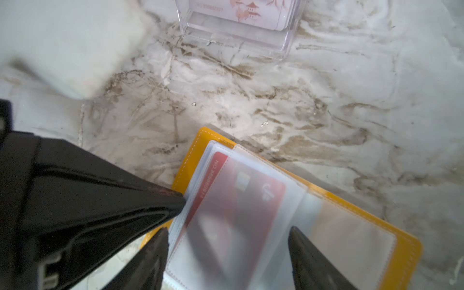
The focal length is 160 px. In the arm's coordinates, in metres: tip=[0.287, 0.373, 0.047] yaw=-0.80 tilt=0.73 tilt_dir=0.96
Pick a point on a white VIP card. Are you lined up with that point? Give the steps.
White VIP card: at (266, 14)
Going straight down, the gripper lands at: (230, 230)
Gap right in the image: about 0.032 m
Gap up in the image: about 0.154 m
Image right, in the arm's axes = (cos(yaw), sin(yaw)) = (cos(-0.80), sin(-0.80)) = (0.697, -0.717)
Image up, in the arm's axes = (-sin(yaw), cos(yaw)) = (0.717, 0.697)
Move = gap right * image right + gap up * image up = 0.032 * (0.697, -0.717) + 0.154 * (0.717, 0.697) = (0.133, 0.084) m
New position = tip + move = (0.287, 0.373) + (0.133, 0.084) = (0.420, 0.457) m
Length of the move = sqrt(0.133^2 + 0.084^2) = 0.157 m
Lined up (within 0.02 m)? 0.157 >= 0.02, so no
